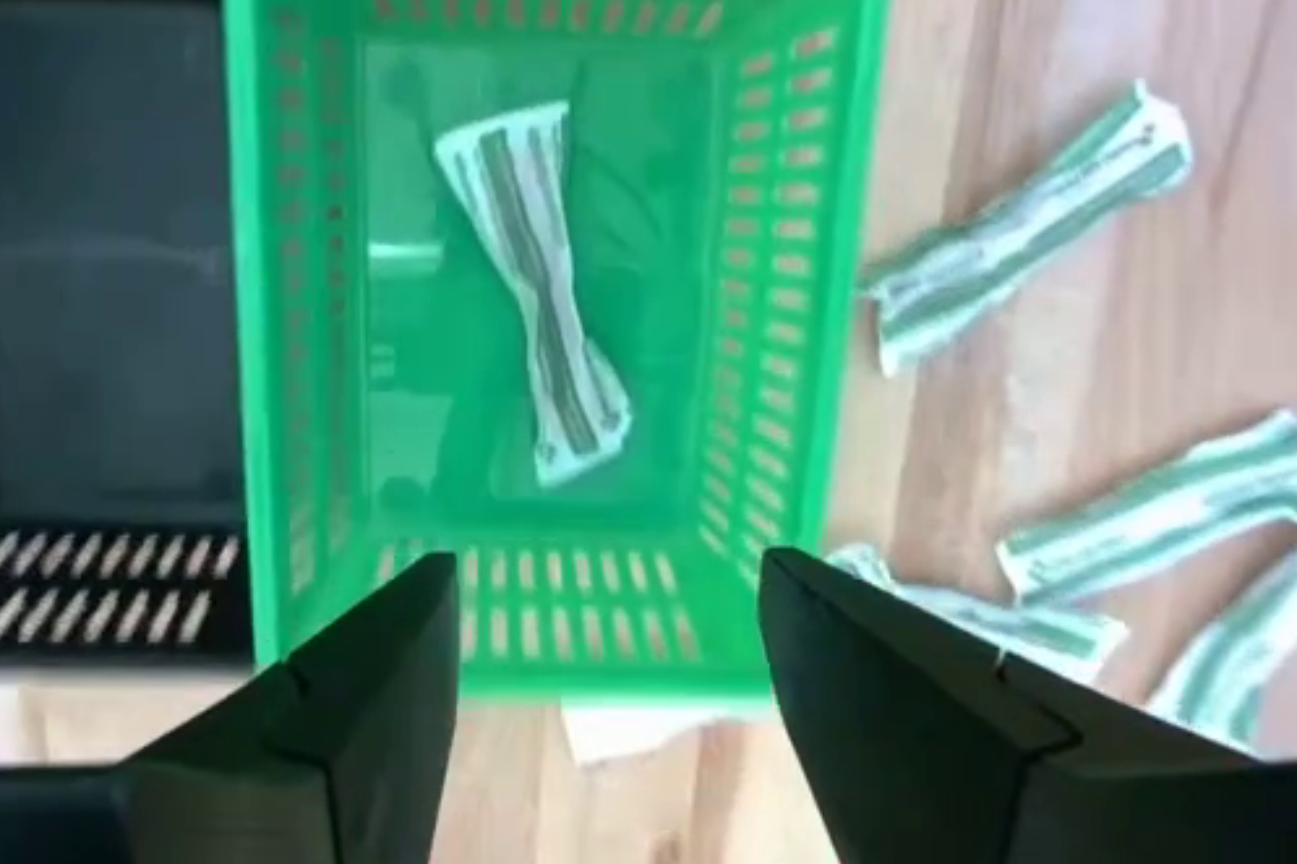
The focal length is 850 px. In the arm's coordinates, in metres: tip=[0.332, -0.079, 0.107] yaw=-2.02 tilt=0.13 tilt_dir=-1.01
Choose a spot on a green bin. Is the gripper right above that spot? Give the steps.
Green bin: pixel (703, 53)
Going straight down, the gripper lands at: (539, 409)
Error right in the image ≈ 0.037 m
Error up in the image ≈ 0.082 m
Image right, in the arm's axes = (cos(yaw), sin(yaw)) = (cos(-2.02), sin(-2.02)) = (-0.434, -0.901)
Image up, in the arm's axes = (-sin(yaw), cos(yaw)) = (0.901, -0.434)
Move = error right × image right + error up × image up = 0.037 × (-0.434, -0.901) + 0.082 × (0.901, -0.434) = (0.058, -0.069) m
Goal = tip + move = (0.332, -0.079) + (0.058, -0.069) = (0.390, -0.148) m
Length of the move = √(0.058² + (-0.069)²) = 0.090 m
Lined up (within 0.02 m)? 0.090 ≥ 0.02, so no
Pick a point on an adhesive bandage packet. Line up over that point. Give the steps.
Adhesive bandage packet: pixel (969, 264)
Going straight down, the gripper lands at: (539, 409)
Error right in the image ≈ 0.105 m
Error up in the image ≈ 0.035 m
Image right, in the arm's axes = (cos(yaw), sin(yaw)) = (cos(-2.02), sin(-2.02)) = (-0.434, -0.901)
Image up, in the arm's axes = (-sin(yaw), cos(yaw)) = (0.901, -0.434)
Move = error right × image right + error up × image up = 0.105 × (-0.434, -0.901) + 0.035 × (0.901, -0.434) = (-0.014, -0.110) m
Goal = tip + move = (0.332, -0.079) + (-0.014, -0.110) = (0.318, -0.189) m
Length of the move = √((-0.014)² + (-0.110)²) = 0.111 m
Lined up to begin with (within 0.02 m)? 0.111 ≥ 0.02, so no
